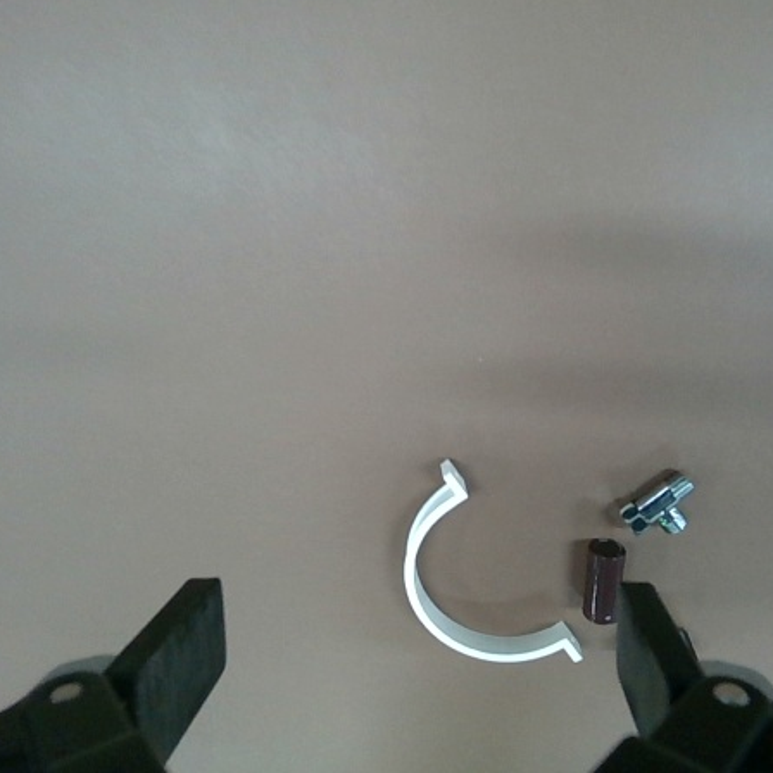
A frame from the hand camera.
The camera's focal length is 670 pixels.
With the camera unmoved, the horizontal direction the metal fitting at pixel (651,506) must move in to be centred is left.
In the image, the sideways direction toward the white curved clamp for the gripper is right.
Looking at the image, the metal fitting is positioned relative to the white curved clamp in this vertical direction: up.
